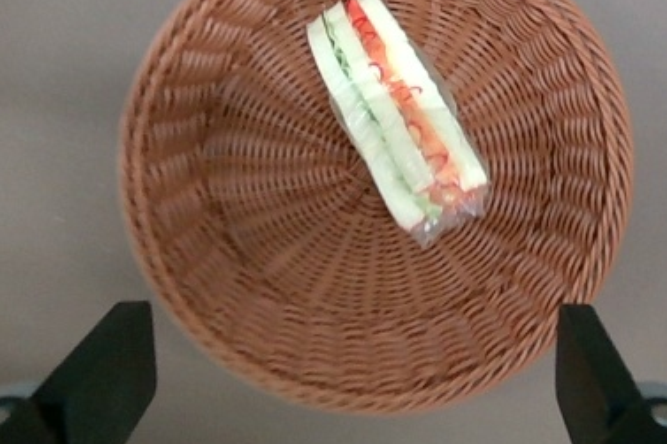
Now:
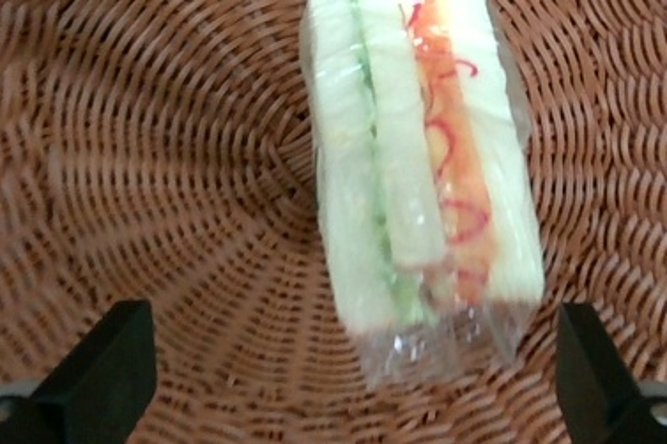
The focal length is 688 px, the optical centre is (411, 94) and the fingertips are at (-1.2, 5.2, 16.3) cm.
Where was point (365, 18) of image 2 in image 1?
[359, 87]
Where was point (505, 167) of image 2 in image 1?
[446, 130]
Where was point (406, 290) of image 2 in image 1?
[423, 202]
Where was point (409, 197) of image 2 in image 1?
[407, 161]
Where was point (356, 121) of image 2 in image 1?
[373, 138]
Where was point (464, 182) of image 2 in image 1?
[431, 145]
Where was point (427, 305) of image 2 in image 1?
[434, 204]
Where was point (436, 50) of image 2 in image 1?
[398, 88]
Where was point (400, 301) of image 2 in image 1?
[422, 207]
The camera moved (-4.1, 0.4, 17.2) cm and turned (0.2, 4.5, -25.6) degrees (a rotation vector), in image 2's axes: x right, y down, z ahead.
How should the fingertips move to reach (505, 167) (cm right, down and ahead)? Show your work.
Same point in image 1: (446, 130)
Lens distortion: small
With the camera's turn undone = (446, 130) rotated by (-0.2, -4.5, 25.6) degrees = (374, 132)
Shift in x = 374 − 505 = -131 px
Pixels from centre = 374 − 411 = -37 px
Depth = (focal length × move right − pixels from centre × move ahead) / shift = (688 × (-4.1) − (-37) × 17.2) / (-131) = (-2820.8 − (-636.4)) / (-131) = -2184.4 / (-131) = 16.7 cm
Right of the camera = (x − centre x) × depth / focal length = (505 − 411) × 16.7 / 688 = 2.3 cm
Down from the camera = (y − centre y) × depth / focal length = (167 − 94) × 16.7 / 688 = 1.8 cm
Offset = (right, down, depth) − fingertips = (2.3, 1.8, 16.7) − (-1.2, 5.2, 16.3) = (3.5, -3.4, 0.4) cm
Would closing now pinch that exact spot? no
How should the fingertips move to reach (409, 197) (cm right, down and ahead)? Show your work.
Same point in image 1: (407, 161)
Lens distortion: small
With the camera's turn undone = (407, 161) rotated by (-0.2, -4.5, 25.6) degrees = (325, 143)
Shift in x = 325 − 409 = -84 px
Pixels from centre = 325 − 411 = -86 px
Depth = (focal length × move right − pixels from centre × move ahead) / shift = (688 × (-4.1) − (-86) × 17.2) / (-84) = (-2820.8 − (-1479.2)) / (-84) = -1341.6 / (-84) = 16.0 cm
Right of the camera = (x − centre x) × depth / focal length = (409 − 411) × 16.0 / 688 = 0.0 cm
Down from the camera = (y − centre y) × depth / focal length = (197 − 94) × 16.0 / 688 = 2.4 cm
Offset = (right, down, depth) − fingertips = (0.0, 2.4, 16.0) − (-1.2, 5.2, 16.3) = (1.2, -2.8, -0.3) cm
Would closing now pinch that exact spot? no
